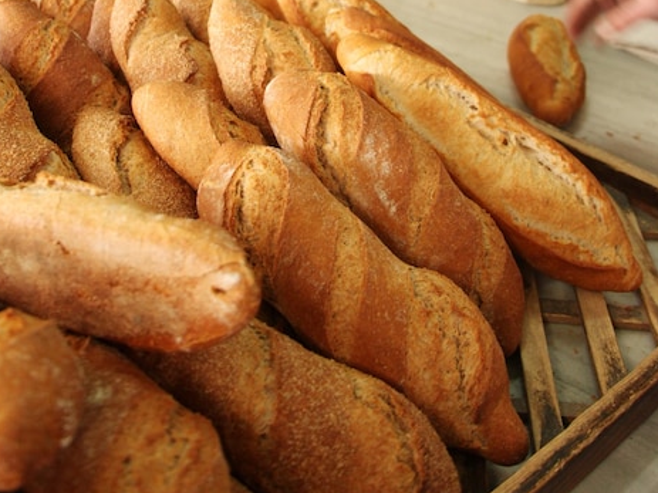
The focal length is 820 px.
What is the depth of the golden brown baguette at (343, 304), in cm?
75.6
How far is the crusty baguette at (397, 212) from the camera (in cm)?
87.8
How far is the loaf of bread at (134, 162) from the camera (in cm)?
88.6
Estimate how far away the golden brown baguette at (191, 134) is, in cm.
88.1
